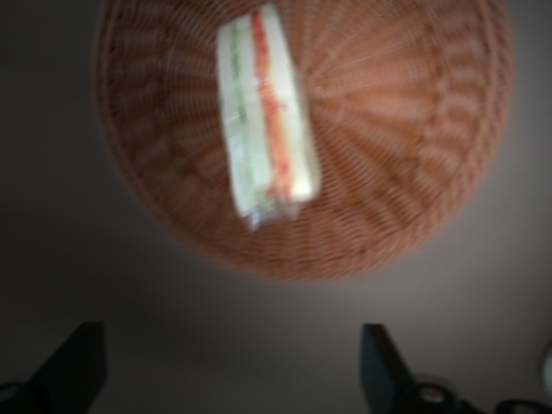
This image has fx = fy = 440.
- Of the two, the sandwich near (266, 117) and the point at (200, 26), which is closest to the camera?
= sandwich near (266, 117)
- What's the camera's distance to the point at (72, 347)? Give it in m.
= 0.128
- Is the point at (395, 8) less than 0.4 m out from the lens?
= Yes
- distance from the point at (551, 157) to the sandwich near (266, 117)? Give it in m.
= 0.250
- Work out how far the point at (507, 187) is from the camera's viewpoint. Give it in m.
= 0.369
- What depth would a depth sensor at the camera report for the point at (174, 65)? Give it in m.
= 0.346
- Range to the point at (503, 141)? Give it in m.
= 0.355
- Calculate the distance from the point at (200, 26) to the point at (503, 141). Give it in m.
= 0.261
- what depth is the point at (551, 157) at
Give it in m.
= 0.357
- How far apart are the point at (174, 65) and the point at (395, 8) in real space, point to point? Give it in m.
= 0.176
